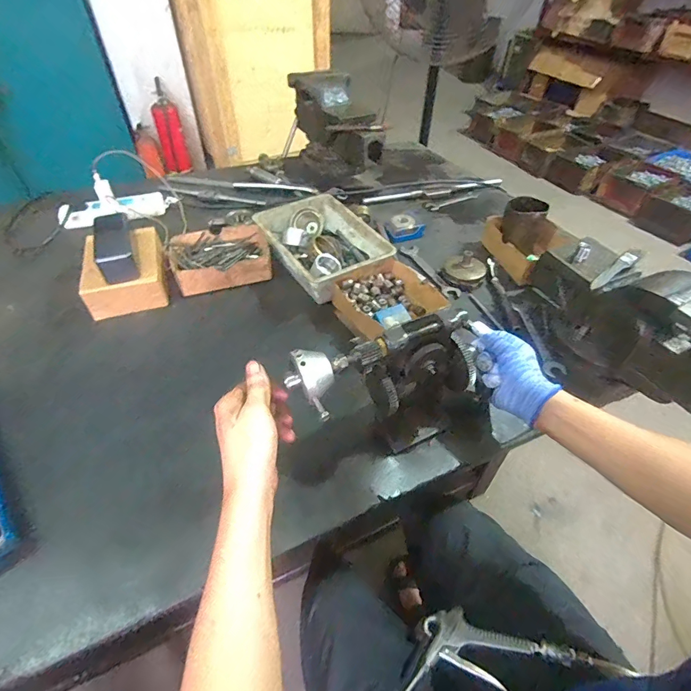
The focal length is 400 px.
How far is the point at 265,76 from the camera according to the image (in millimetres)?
2020

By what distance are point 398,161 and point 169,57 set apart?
1567 mm

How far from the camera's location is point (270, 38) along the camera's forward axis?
1914 mm

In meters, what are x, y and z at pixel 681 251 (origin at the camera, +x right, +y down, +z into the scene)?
(1.658, -0.467, 1.970)

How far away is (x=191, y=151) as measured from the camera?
84.98 inches

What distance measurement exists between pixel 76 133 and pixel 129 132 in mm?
238

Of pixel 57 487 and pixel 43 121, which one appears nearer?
pixel 57 487

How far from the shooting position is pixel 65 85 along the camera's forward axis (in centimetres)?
184.8

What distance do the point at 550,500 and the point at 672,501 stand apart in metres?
0.800

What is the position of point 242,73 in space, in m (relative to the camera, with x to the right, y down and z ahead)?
(-0.506, -1.334, 1.958)

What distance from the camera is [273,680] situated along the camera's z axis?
265mm

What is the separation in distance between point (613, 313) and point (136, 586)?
2.283 feet

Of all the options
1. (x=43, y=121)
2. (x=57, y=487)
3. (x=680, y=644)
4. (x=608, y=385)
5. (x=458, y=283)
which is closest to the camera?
(x=57, y=487)

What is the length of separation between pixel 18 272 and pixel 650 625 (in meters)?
1.508

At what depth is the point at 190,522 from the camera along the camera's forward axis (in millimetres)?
455

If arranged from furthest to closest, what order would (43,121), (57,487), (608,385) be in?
(43,121) > (608,385) > (57,487)

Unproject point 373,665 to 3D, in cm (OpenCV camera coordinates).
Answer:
(3.4, 38.2, 47.6)

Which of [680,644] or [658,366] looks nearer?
[658,366]

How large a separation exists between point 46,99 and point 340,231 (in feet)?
6.335

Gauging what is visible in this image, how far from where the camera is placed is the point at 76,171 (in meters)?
2.049

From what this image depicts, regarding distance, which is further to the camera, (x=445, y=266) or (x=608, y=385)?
(x=445, y=266)

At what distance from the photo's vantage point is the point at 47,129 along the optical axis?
1897 mm

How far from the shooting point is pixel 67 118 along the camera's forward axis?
1.913m
